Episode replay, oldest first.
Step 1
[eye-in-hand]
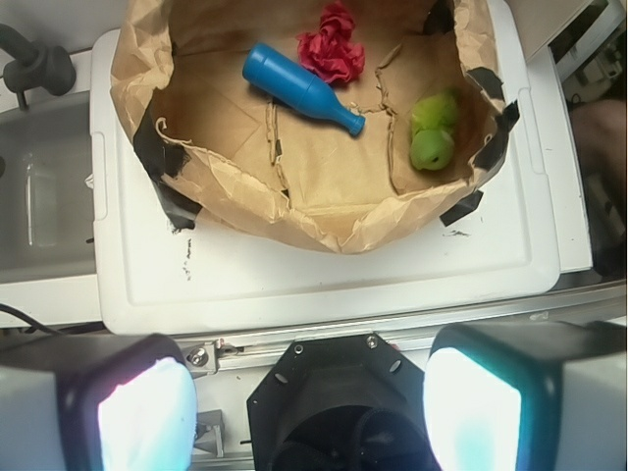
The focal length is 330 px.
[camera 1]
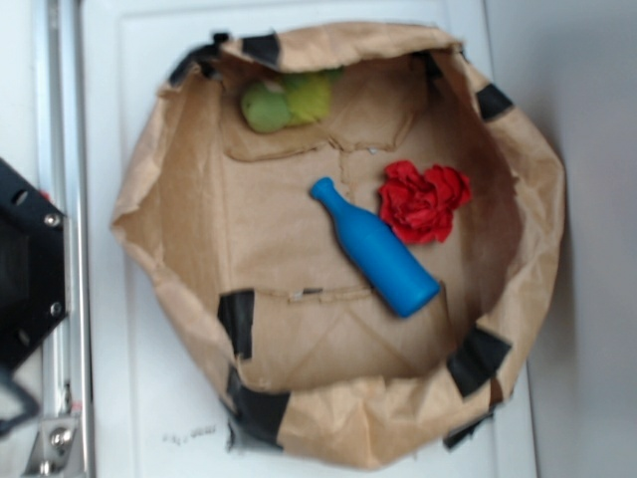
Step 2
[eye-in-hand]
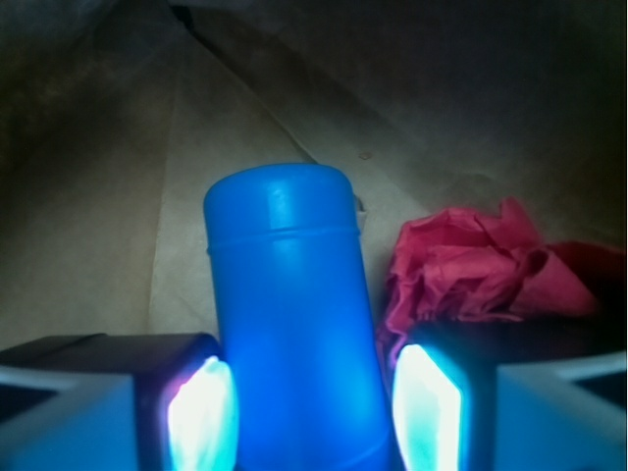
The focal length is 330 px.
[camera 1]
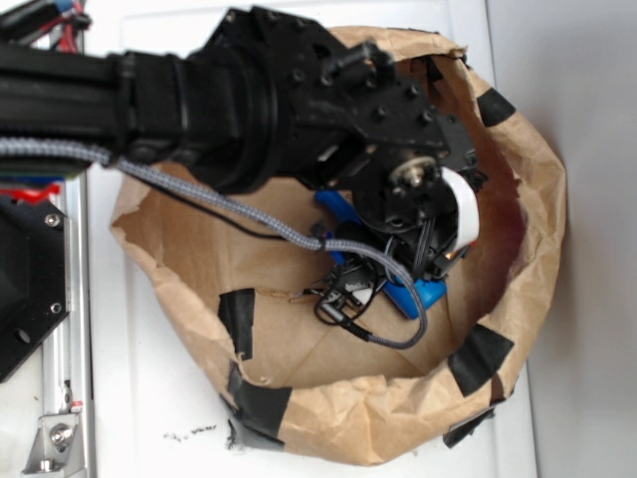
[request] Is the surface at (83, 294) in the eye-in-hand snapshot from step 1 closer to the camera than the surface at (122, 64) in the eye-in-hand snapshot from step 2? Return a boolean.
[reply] false
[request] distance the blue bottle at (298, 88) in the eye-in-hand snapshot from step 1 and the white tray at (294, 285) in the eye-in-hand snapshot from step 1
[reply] approx. 0.165 metres
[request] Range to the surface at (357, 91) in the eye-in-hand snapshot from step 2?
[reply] approx. 0.089 metres
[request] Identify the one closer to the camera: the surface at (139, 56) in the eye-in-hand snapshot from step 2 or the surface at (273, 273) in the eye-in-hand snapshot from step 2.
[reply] the surface at (273, 273) in the eye-in-hand snapshot from step 2
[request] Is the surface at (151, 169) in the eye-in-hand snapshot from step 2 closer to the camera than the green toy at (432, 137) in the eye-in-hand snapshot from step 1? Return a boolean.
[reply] true
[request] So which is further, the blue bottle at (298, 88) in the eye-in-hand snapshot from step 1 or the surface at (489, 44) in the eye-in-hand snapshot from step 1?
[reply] the blue bottle at (298, 88) in the eye-in-hand snapshot from step 1
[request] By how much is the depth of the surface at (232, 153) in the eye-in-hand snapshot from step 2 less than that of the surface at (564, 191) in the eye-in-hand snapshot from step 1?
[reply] 0.184 metres
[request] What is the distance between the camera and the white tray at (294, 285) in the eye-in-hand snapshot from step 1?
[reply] approx. 0.279 metres
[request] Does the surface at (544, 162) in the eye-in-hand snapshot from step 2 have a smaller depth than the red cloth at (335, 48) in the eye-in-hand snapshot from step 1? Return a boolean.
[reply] true
